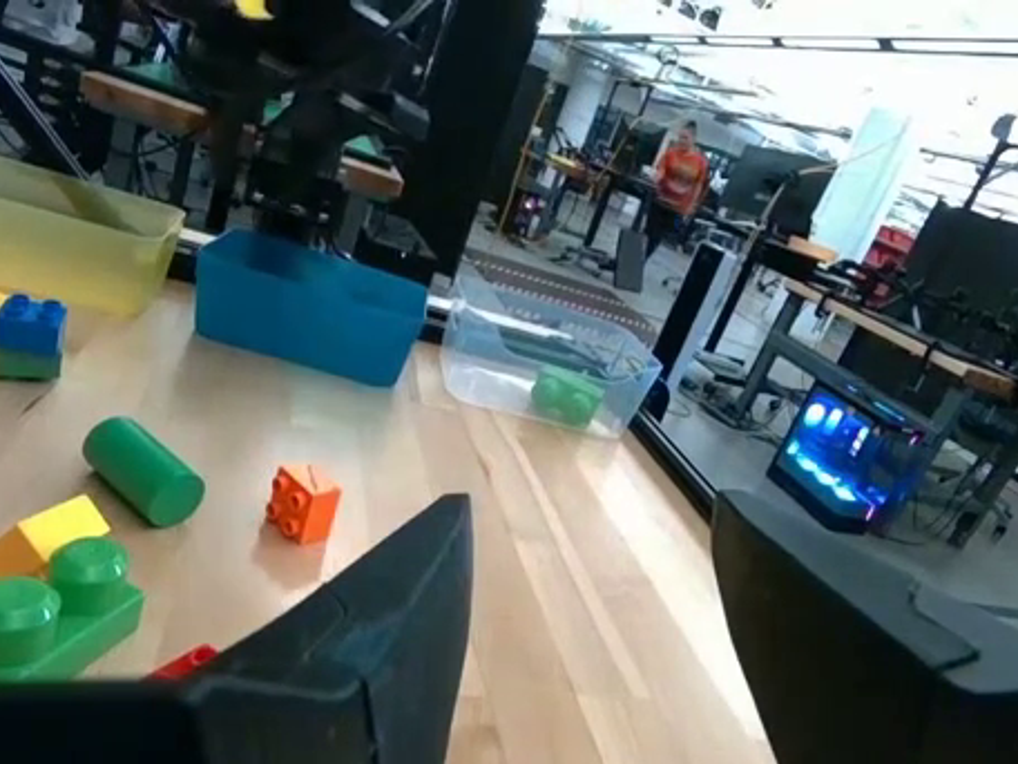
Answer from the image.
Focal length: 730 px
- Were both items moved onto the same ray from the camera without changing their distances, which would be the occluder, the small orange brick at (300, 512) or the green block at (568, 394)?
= the small orange brick
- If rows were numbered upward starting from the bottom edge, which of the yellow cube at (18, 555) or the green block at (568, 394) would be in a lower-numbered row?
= the yellow cube
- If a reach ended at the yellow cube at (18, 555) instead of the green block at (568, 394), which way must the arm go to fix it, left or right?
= right
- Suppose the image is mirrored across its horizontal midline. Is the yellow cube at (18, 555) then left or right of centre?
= left
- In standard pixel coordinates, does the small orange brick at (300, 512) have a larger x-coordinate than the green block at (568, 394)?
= no
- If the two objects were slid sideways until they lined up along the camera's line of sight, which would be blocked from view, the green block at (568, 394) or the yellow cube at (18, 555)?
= the green block
